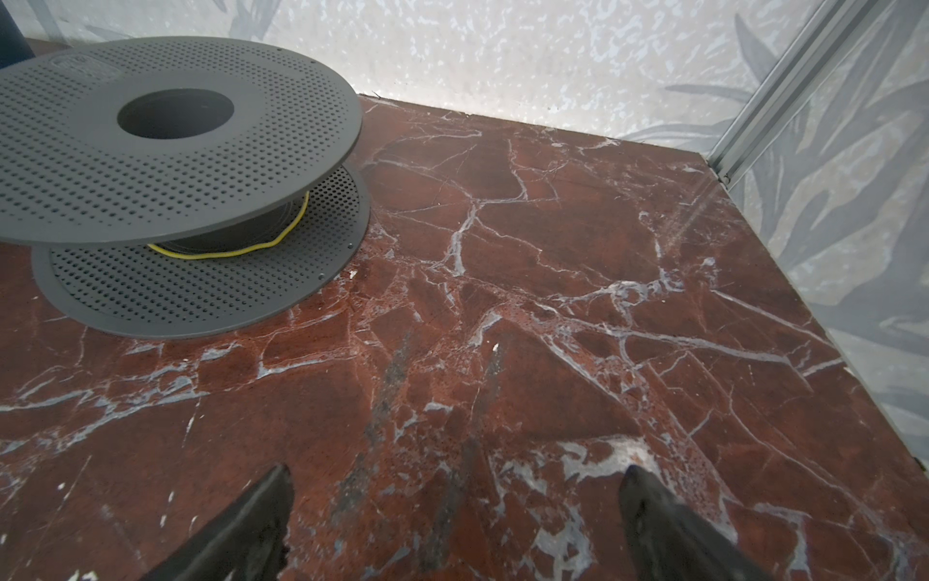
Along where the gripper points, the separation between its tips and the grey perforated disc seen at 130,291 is 11 cm.
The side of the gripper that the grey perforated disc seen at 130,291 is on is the left.
